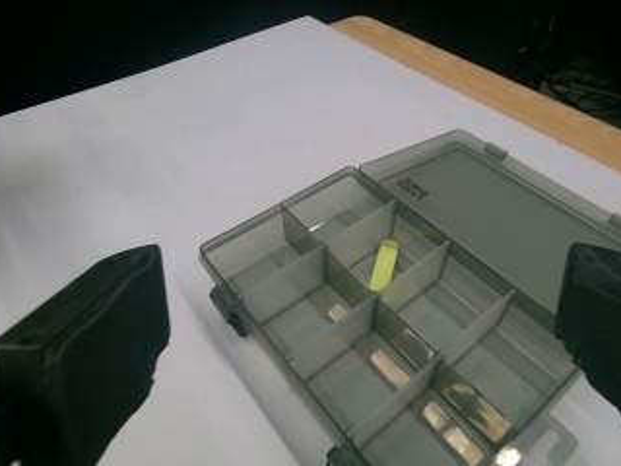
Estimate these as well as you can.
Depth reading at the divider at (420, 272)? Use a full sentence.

The distance from the camera to the divider at (420, 272) is 26.1 centimeters.

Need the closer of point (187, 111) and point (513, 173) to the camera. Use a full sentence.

Between point (187, 111) and point (513, 173), the lens is nearest to point (513, 173).

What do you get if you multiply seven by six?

Forty-two

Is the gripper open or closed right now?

The gripper is open, with its two fingers set wide apart.

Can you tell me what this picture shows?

A robot gripper's dark fingers frame a translucent grey compartment box, its lid open and a small yellow-green object inside, on a white-covered table.

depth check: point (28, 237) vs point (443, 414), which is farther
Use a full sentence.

Checking point (28, 237) against point (443, 414), the farther from the camera turns out to be point (28, 237).

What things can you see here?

Compartment box, yellow-green object, gripper fingers, white tabletop, wooden edge, dark cables

